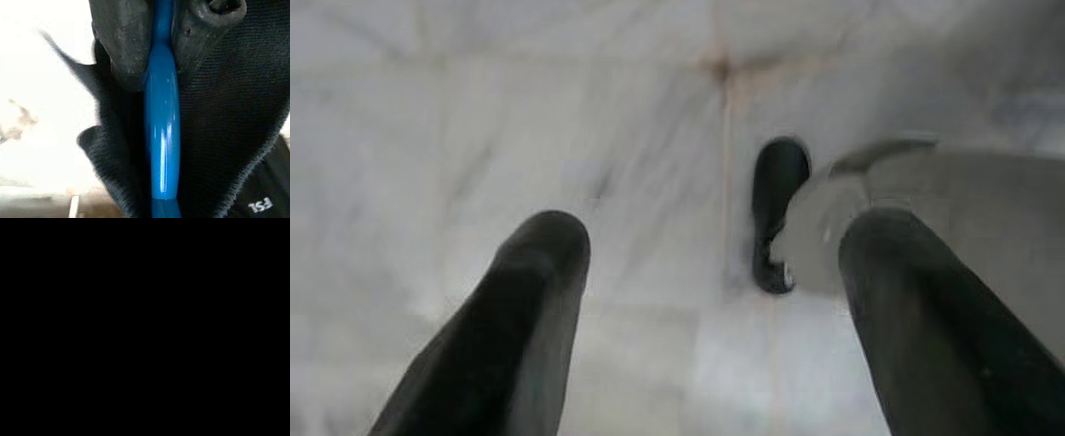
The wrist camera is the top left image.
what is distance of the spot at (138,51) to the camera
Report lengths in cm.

Looks like 6.5 cm.

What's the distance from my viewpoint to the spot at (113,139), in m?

Estimated at 0.081 m.

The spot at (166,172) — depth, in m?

0.073 m.

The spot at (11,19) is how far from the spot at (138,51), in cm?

About 90.1 cm, straight-line.

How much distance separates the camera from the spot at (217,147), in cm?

Roughly 8.8 cm from the viewpoint.

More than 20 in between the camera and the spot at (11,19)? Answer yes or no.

Yes.

